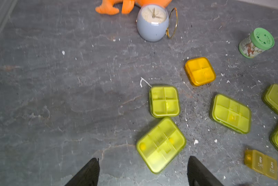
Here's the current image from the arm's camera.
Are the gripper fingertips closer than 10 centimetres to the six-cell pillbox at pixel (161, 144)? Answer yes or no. no
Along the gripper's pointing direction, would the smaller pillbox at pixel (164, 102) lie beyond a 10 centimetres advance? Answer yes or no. yes
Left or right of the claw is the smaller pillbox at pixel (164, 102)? right
